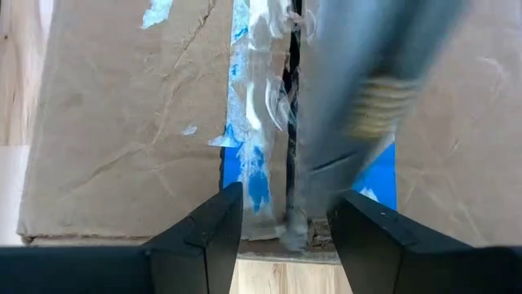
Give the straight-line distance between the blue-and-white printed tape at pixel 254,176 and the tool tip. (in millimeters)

~16 mm

